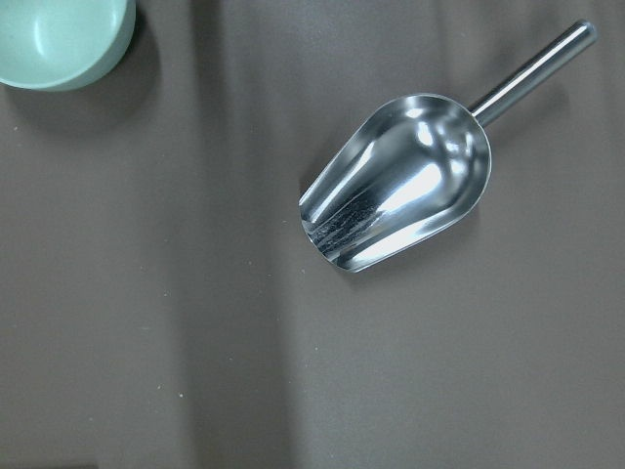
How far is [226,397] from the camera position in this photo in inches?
14.37

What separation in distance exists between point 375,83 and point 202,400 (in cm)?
29.0

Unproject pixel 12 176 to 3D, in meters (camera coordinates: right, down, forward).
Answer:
(-0.251, -0.047, 0.374)

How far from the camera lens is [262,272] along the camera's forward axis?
36.3 cm

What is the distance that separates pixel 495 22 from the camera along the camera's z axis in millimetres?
351

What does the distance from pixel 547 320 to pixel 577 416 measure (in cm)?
7.8

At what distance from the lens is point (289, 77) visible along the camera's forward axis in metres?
0.36

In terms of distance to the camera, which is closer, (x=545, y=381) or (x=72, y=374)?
(x=545, y=381)

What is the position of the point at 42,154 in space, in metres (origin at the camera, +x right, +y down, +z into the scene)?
(-0.224, -0.065, 0.373)

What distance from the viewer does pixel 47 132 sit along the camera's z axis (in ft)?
1.22

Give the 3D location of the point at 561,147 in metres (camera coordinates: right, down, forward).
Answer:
(0.192, -0.066, 0.348)

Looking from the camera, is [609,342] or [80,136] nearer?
[609,342]

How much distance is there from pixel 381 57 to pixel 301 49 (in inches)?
2.52

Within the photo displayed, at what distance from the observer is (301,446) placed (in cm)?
36.2

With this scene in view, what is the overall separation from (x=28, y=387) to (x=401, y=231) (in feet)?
1.09

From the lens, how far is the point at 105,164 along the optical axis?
37.0 cm

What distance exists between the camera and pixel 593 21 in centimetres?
34.6

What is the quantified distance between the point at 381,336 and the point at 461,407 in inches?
3.29

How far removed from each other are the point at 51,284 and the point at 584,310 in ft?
1.40

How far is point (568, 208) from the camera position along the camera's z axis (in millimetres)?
348
